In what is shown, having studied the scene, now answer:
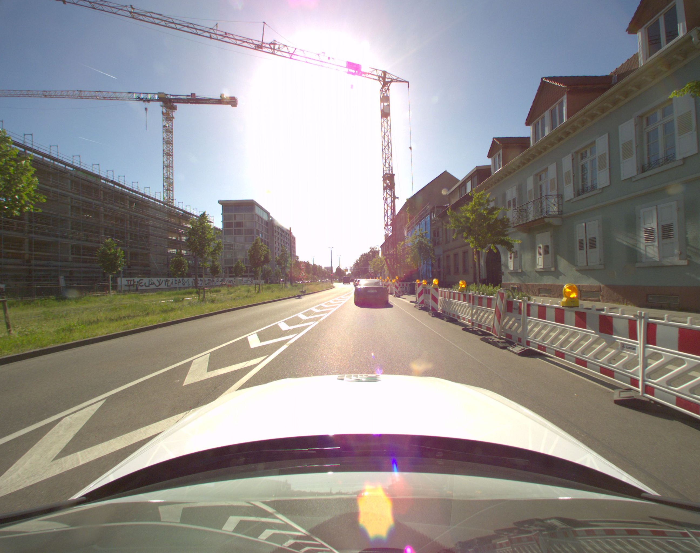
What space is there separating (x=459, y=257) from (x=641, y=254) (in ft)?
55.6

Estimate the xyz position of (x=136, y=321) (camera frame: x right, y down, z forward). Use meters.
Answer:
(-7.46, 1.55, 8.93)

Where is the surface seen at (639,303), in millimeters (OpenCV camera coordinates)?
(10855, 1056, 10004)

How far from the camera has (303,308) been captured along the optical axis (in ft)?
42.9

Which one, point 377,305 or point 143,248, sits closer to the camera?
point 377,305

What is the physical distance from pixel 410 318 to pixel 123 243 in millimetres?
64942

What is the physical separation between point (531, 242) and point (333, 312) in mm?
13029

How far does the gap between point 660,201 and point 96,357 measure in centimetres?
1700

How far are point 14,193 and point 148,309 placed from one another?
8058mm

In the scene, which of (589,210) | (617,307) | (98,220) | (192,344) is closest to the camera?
(192,344)

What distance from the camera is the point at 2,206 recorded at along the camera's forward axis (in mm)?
7001

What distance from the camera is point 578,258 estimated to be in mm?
12649

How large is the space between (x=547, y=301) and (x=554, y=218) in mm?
4291

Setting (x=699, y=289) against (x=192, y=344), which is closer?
(x=192, y=344)

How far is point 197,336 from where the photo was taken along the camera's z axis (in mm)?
6976

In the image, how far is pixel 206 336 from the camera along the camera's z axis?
22.8ft

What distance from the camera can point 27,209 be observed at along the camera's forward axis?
7.12m

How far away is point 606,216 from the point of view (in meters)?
11.2

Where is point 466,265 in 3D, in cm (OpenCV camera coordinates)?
(1081, -87, 2542)

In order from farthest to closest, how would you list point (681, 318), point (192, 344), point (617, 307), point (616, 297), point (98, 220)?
1. point (98, 220)
2. point (616, 297)
3. point (617, 307)
4. point (681, 318)
5. point (192, 344)

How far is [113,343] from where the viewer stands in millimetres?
6252

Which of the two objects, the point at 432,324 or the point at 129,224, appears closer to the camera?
the point at 432,324

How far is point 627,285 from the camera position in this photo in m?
10.5
